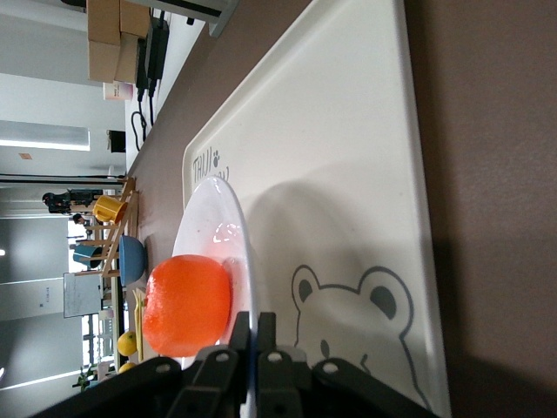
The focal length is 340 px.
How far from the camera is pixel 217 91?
37.9 cm

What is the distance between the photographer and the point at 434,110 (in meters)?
0.141

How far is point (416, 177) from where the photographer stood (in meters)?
0.143

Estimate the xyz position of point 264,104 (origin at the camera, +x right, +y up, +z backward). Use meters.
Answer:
(-0.013, 0.085, -0.272)

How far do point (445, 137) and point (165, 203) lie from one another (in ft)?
1.864

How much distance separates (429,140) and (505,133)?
3.1cm

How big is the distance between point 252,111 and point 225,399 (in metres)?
0.239

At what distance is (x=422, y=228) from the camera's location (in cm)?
14.2

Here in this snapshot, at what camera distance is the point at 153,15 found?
28.36 inches

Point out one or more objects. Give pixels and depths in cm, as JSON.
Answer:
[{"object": "orange", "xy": [188, 306], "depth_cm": 21.2}, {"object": "tray", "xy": [348, 174], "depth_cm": 18.4}, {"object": "plate", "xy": [209, 218], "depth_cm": 25.4}]

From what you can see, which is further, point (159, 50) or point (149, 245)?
point (149, 245)

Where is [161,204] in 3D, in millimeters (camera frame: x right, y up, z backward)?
(-238, 12, -672)

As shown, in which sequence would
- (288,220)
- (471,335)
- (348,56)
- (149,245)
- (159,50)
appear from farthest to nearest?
(149,245)
(159,50)
(288,220)
(348,56)
(471,335)

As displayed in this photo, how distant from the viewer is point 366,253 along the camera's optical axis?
0.172m

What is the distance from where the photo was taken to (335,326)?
0.195 meters

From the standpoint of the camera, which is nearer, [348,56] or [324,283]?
[348,56]

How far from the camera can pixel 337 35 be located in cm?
19.2

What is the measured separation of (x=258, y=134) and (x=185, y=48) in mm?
315
